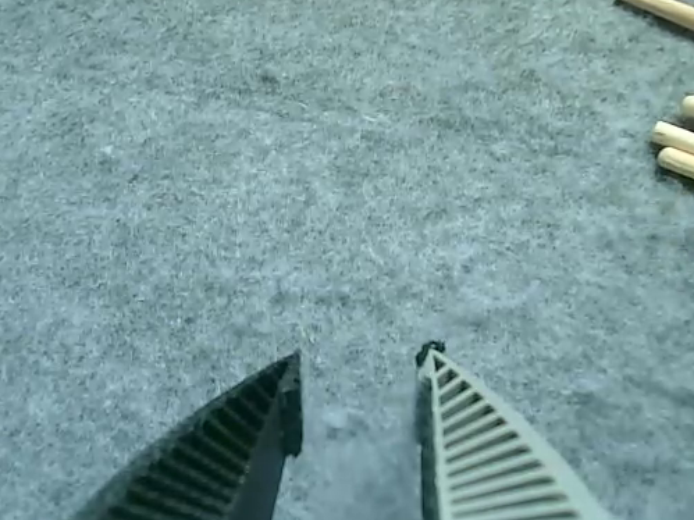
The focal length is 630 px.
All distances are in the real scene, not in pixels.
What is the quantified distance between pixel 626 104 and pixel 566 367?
0.081 m

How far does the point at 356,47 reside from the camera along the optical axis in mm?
213

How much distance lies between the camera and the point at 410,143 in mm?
194

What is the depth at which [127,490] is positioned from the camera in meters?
0.086

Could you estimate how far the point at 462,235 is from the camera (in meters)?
0.179

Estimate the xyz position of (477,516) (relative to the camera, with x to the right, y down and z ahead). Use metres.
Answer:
(0.017, 0.033, 0.081)

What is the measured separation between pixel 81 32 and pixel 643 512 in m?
0.242

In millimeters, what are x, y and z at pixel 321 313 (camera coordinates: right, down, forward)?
(-7, 15, 176)

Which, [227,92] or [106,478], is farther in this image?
[227,92]

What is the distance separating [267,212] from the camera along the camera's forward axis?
192 millimetres

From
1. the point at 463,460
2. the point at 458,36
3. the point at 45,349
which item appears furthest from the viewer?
the point at 458,36

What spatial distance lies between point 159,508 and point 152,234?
0.408 feet

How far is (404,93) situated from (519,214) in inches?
2.18

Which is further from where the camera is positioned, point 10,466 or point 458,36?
point 458,36

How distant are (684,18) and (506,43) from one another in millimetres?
51

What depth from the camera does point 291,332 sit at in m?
0.175

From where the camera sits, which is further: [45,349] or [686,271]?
[45,349]

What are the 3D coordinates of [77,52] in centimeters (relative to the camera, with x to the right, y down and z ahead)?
(-10.2, -7.9, 23.6)

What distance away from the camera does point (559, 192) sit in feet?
0.588

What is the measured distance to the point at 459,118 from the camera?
194mm

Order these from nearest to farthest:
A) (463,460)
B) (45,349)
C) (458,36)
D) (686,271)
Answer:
(463,460), (686,271), (45,349), (458,36)

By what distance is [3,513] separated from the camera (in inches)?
6.59

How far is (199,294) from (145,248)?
0.026m
